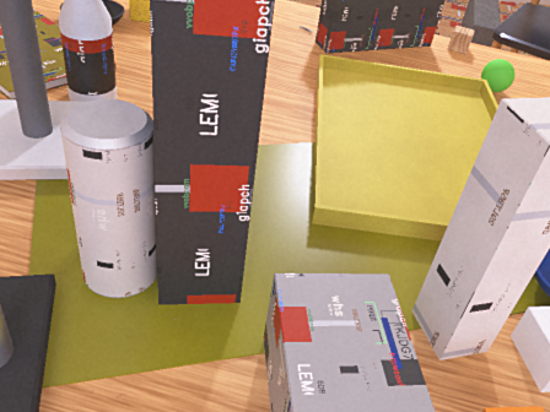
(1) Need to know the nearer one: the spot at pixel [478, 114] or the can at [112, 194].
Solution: can at [112, 194]
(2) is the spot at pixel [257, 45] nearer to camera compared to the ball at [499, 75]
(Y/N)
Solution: Y
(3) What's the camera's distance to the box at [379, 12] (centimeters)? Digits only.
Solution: 76.6
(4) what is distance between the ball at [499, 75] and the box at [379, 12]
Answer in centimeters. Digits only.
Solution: 18.0
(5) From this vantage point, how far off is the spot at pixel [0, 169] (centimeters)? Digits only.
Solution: 48.0
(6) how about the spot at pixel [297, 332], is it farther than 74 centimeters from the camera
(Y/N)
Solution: N
